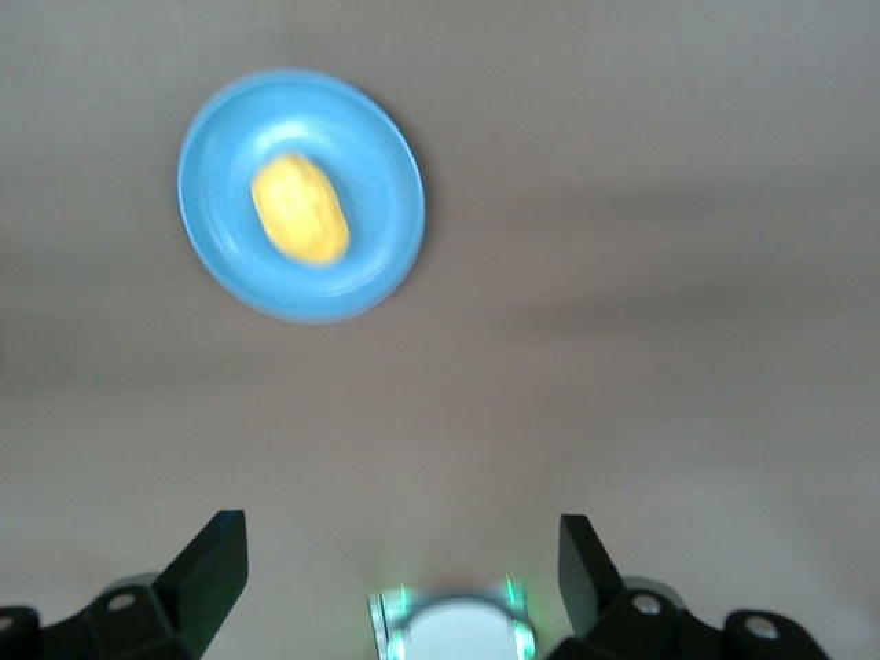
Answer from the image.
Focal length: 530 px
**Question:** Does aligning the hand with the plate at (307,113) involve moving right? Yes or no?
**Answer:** no

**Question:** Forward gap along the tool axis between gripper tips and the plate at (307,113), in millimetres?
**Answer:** 281 mm

